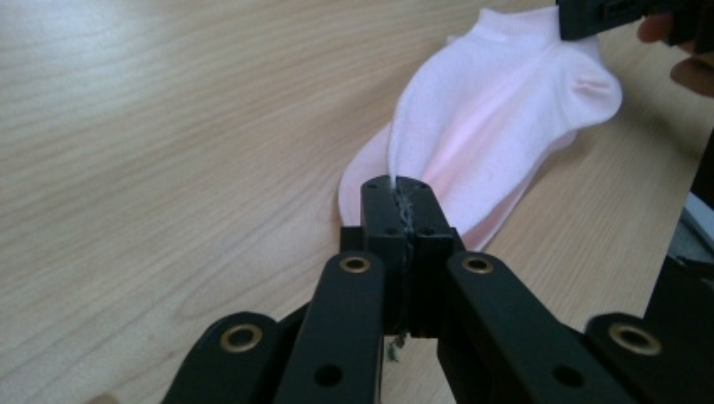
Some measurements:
What's the depth of point (7, 278) in this frame?
[A] 68 millimetres
[B] 103 millimetres
[C] 157 millimetres
B

What's the distance to point (181, 174) from the camera position?
[A] 136 millimetres
[B] 64 millimetres
A

what's the real distance point (480, 186) to point (7, 278)
[A] 163 millimetres
[B] 87 millimetres
A

What's the camera depth reading for point (480, 186)?
[A] 155 millimetres
[B] 71 millimetres
A

